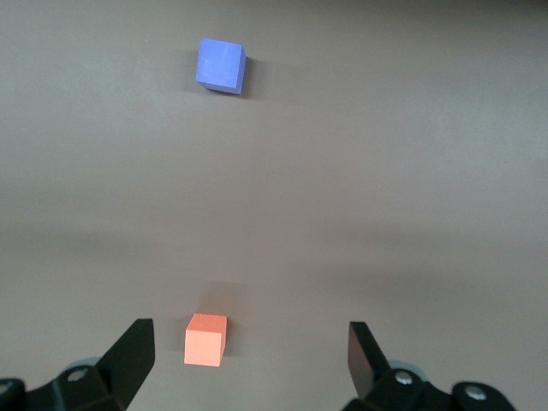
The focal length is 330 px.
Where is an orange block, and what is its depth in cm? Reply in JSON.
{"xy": [206, 330], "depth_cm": 55.7}
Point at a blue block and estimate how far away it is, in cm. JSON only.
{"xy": [221, 59], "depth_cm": 46.9}
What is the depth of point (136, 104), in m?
0.54
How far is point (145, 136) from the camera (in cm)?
54.7
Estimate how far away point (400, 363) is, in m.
0.62
